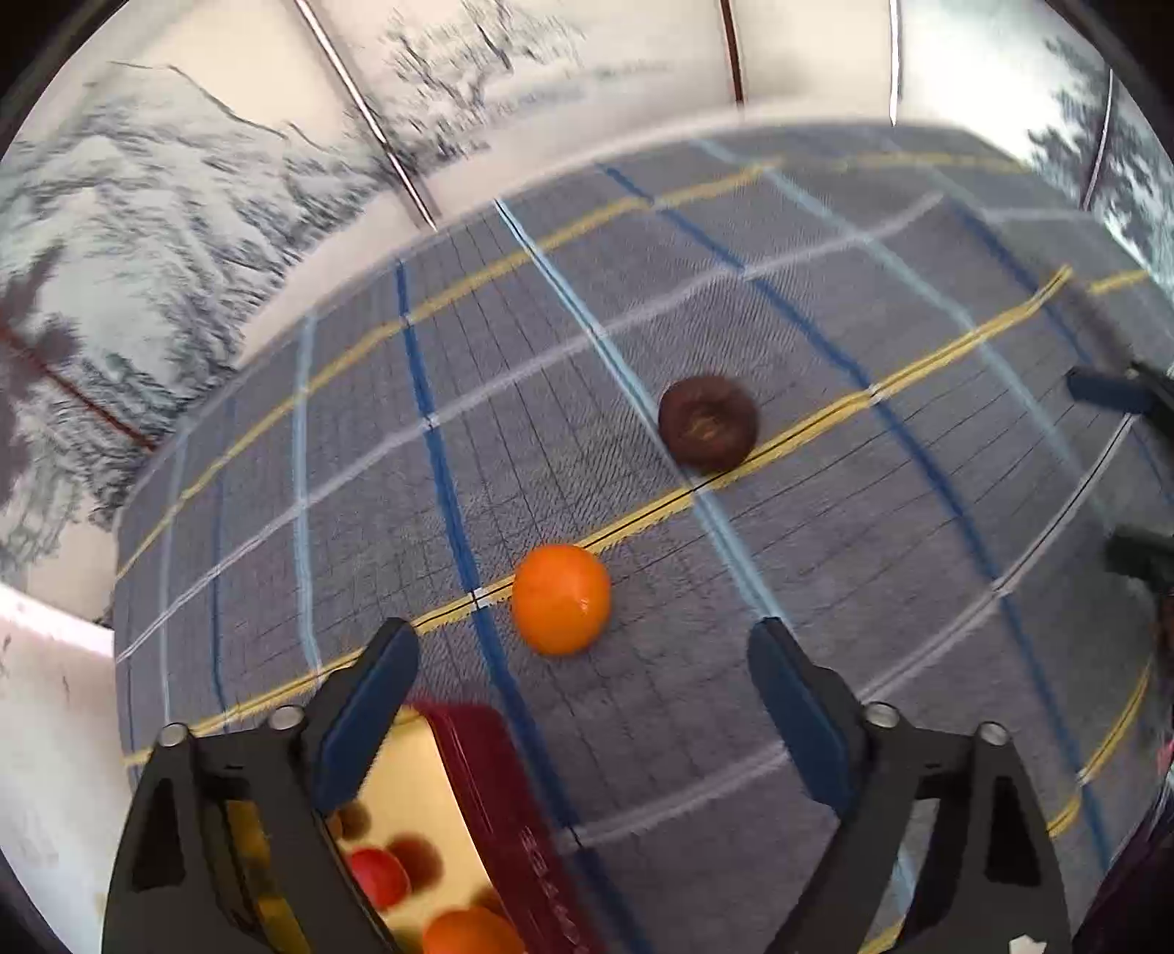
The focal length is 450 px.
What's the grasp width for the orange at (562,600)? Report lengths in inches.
1.4
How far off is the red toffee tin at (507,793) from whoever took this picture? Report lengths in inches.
5.0
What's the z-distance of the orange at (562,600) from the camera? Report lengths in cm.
14.3
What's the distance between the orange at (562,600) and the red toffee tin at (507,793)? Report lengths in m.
0.071
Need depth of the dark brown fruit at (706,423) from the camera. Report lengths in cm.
16.4
